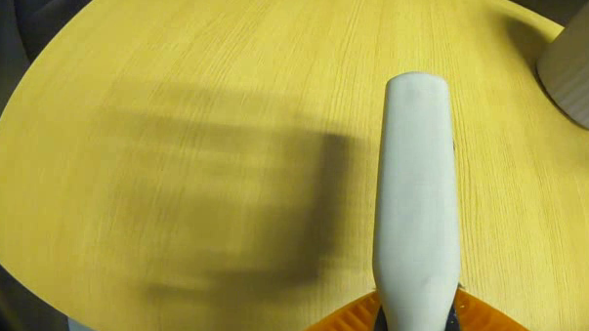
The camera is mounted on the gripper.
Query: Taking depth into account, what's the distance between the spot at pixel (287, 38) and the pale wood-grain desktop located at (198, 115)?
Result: Estimated: 0.147 m.
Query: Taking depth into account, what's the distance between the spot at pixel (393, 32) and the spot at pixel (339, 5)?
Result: Estimated: 0.090 m.
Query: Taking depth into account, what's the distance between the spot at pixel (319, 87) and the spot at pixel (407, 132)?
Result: Estimated: 0.188 m.
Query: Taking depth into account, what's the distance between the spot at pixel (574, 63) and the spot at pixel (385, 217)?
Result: Estimated: 0.390 m.
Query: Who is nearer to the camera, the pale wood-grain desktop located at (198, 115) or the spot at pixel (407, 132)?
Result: The closer one is the spot at pixel (407, 132).
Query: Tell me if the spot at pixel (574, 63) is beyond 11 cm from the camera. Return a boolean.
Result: true
